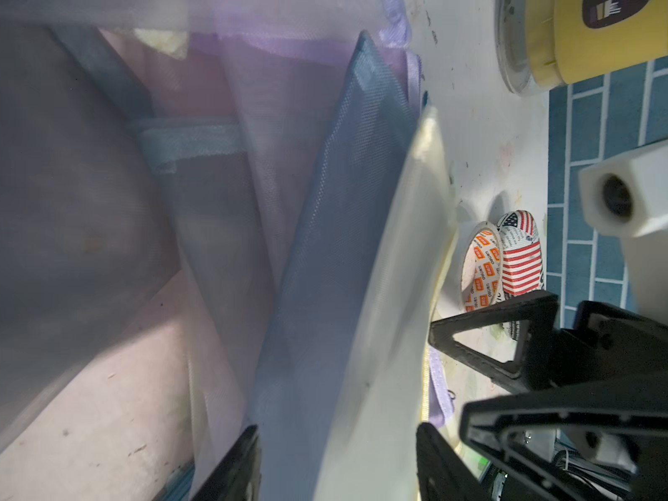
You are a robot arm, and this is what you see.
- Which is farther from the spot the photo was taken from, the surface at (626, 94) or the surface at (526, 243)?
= surface at (626, 94)
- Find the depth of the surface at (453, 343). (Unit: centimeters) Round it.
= 18
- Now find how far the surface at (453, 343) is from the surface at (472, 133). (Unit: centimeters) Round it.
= 19
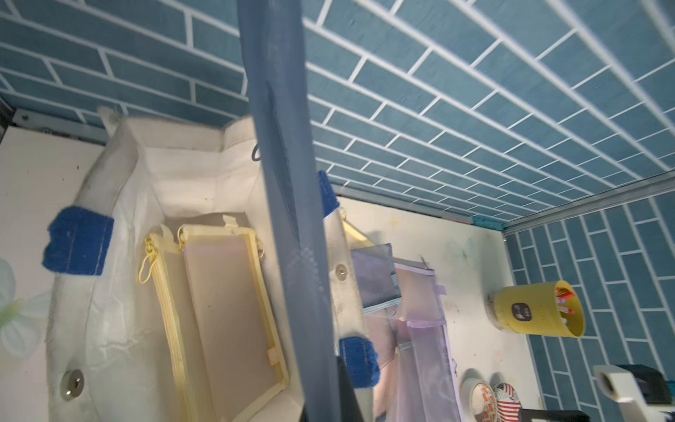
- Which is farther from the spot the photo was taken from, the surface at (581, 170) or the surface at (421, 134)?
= surface at (581, 170)
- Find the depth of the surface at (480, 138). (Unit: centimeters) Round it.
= 40
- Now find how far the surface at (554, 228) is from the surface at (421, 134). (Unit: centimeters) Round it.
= 61
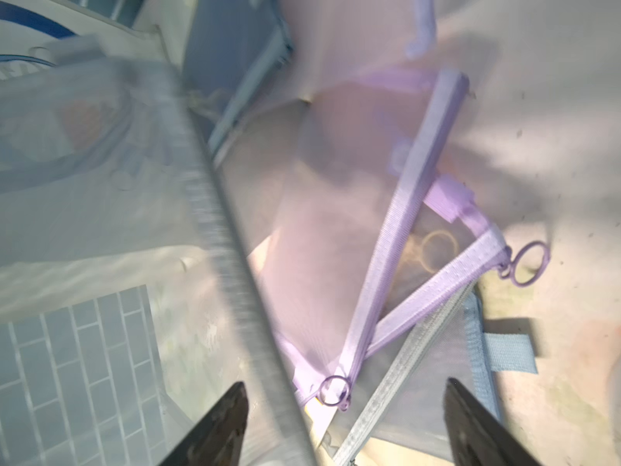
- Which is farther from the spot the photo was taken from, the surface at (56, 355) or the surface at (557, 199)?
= surface at (56, 355)
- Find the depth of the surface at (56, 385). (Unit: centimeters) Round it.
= 61
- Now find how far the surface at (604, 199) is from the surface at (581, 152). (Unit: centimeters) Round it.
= 2
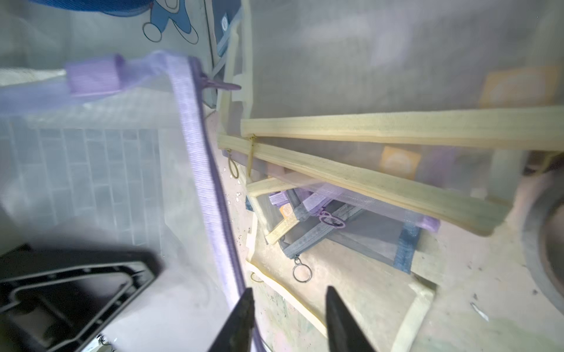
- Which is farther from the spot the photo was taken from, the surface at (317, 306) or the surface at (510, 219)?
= surface at (317, 306)
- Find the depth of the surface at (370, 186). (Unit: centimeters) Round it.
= 12
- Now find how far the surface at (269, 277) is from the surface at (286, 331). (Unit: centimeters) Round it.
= 8
